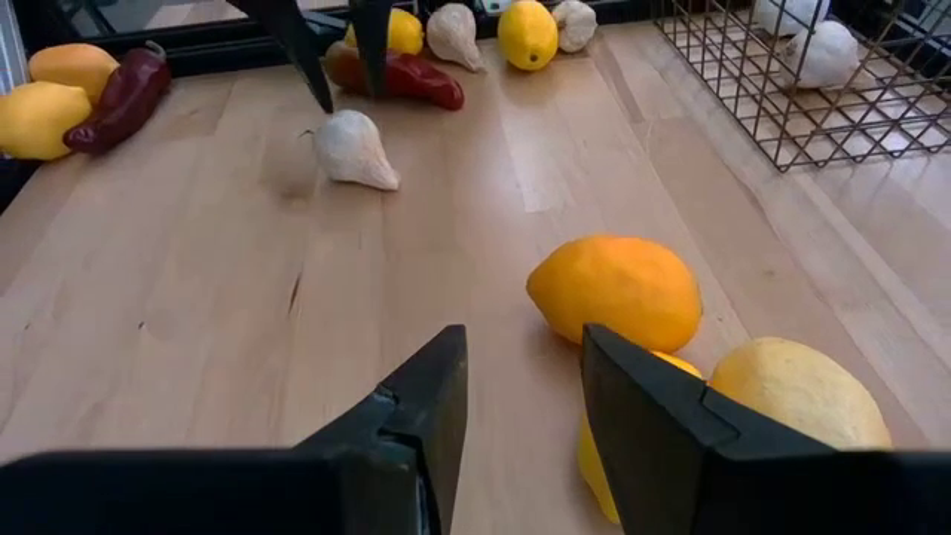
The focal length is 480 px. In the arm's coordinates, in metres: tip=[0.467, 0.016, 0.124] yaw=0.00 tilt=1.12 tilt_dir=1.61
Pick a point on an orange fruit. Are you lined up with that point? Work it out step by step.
Orange fruit: pixel (612, 292)
Going straight down, the gripper lands at: (524, 514)
Gap right in the picture ≈ 0.044 m
Gap up in the picture ≈ 0.075 m
Picture right, in the arm's axes = (cos(yaw), sin(yaw)) = (cos(0.00), sin(0.00)) = (1.000, 0.000)
Picture up, in the arm's axes = (-sin(yaw), cos(yaw)) = (0.000, 1.000)
Move = gap right · picture right + gap up · picture up = 0.044 · (1.000, 0.000) + 0.075 · (0.000, 1.000) = (0.044, 0.075) m
Target = tip + move = (0.467, 0.016) + (0.044, 0.075) = (0.511, 0.091) m
Distance to move = √(0.044² + 0.075²) = 0.087 m
Lined up (within 0.02 m)? 0.087 ≥ 0.02, so no
